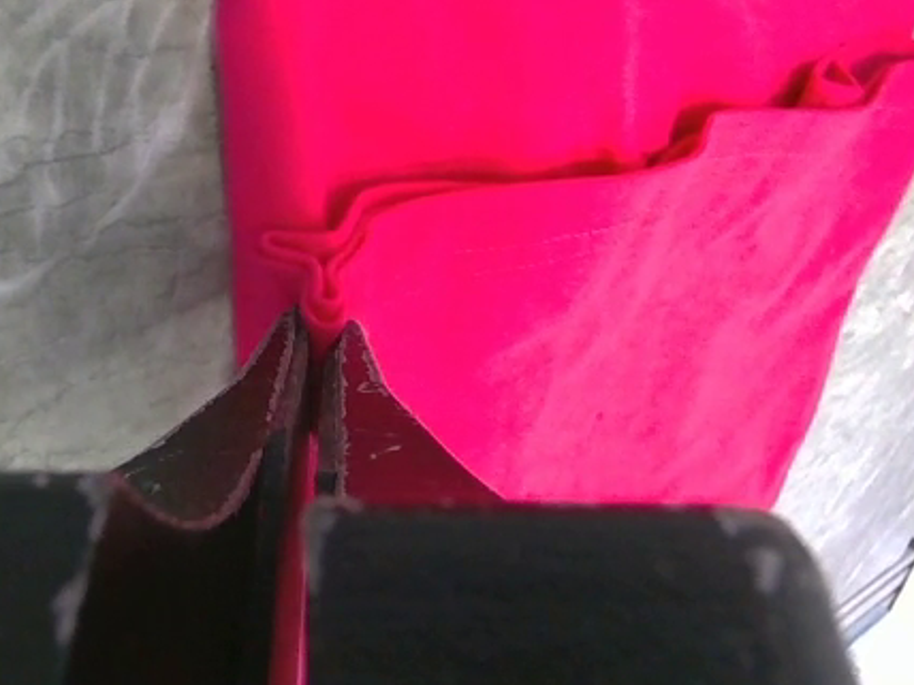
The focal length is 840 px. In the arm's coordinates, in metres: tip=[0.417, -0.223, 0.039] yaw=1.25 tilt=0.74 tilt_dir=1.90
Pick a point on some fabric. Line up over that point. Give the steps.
Fabric: at (586, 103)
Spot straight below the gripper: (278, 297)
Gap right in the image ≈ 0.069 m
Gap up in the image ≈ 0.029 m
Image right, in the arm's axes = (cos(yaw), sin(yaw)) = (cos(1.25), sin(1.25)) = (0.315, 0.949)
Image up, in the arm's axes = (-sin(yaw), cos(yaw)) = (-0.949, 0.315)
Move = gap right × image right + gap up × image up = 0.069 × (0.315, 0.949) + 0.029 × (-0.949, 0.315) = (-0.006, 0.075) m
New position = tip + move = (0.417, -0.223) + (-0.006, 0.075) = (0.411, -0.148) m
Length of the move = √((-0.006)² + 0.075²) = 0.075 m
Lined up already (within 0.02 m)? 0.075 ≥ 0.02, so no
